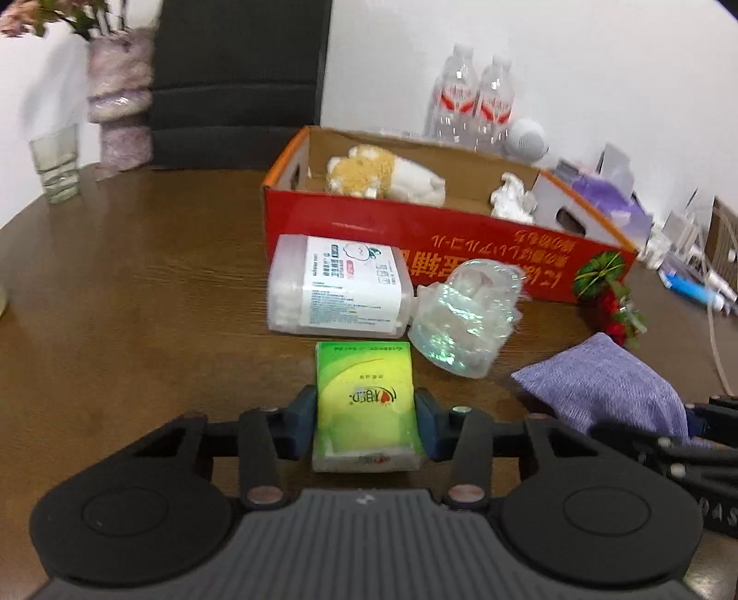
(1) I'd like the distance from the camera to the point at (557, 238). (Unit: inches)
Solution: 9.4 in.
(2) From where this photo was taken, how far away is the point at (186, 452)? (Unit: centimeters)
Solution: 7.2 cm.
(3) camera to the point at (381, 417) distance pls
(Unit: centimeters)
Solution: 14.0 cm.
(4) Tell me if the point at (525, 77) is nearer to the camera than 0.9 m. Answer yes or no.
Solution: Yes.
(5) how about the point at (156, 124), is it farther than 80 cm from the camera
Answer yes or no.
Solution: No.
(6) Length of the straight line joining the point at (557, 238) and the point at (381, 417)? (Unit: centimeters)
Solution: 20.2 cm.
